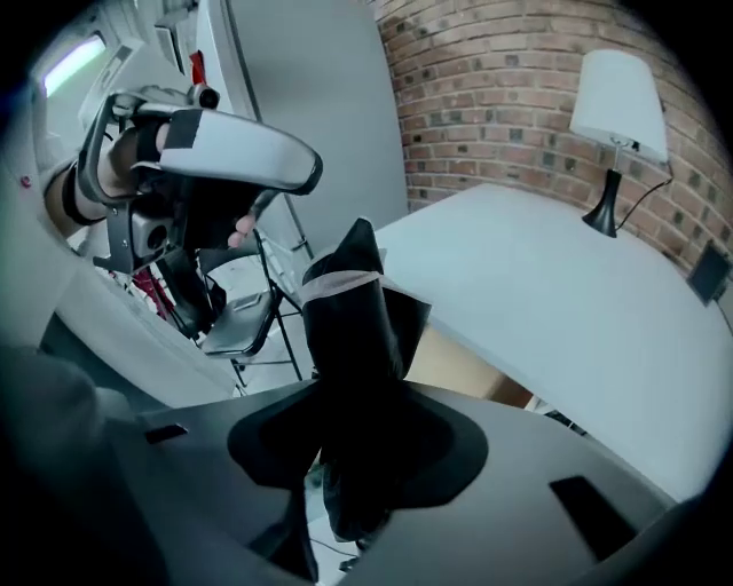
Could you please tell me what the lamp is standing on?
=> The lamp is standing on the white table, next to the brick wall.
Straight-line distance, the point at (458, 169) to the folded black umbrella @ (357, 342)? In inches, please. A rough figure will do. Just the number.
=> 28
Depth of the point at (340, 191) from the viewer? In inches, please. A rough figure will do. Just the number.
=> 19
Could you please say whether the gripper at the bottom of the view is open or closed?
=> It is closed around a folded black item with a pale band.
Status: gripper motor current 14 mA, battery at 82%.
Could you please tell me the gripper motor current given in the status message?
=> 14 mA
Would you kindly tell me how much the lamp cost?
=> I can't tell from the photo.
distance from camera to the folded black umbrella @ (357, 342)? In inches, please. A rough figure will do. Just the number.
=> 4
